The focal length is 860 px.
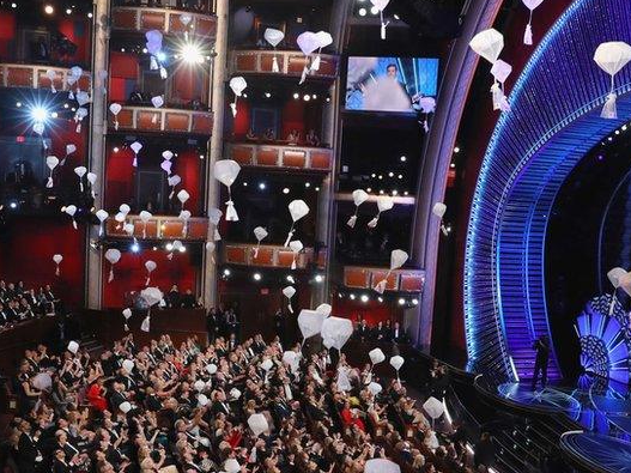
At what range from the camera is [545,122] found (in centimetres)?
1926

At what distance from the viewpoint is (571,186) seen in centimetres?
2137

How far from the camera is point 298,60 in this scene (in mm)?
27416

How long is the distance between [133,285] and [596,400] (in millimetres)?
15695

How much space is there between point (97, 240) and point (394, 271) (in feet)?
31.0

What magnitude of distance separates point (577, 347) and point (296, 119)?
12.9 metres

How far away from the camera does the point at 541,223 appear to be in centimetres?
2169

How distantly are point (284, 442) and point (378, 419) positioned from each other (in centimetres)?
236

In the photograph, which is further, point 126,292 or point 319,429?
point 126,292

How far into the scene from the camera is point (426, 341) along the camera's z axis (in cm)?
2609

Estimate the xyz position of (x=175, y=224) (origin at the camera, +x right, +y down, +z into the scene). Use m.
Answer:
(-4.44, -0.37, 27.33)

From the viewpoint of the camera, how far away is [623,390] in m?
20.4

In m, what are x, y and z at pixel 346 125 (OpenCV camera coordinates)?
(1.02, -3.62, 28.42)

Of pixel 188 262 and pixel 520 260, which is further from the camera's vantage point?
pixel 188 262

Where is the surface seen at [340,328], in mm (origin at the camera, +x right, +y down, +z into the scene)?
(499, 1835, 17017)

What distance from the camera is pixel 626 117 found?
18.2 m

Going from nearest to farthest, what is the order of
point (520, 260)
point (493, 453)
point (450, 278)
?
1. point (493, 453)
2. point (520, 260)
3. point (450, 278)

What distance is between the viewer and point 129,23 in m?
27.0

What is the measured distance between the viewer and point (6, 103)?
26894 millimetres

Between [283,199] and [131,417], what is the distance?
49.4 feet

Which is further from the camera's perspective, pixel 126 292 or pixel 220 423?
pixel 126 292

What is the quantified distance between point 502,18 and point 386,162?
7.66 m

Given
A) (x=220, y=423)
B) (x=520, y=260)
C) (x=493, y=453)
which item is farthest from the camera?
(x=520, y=260)
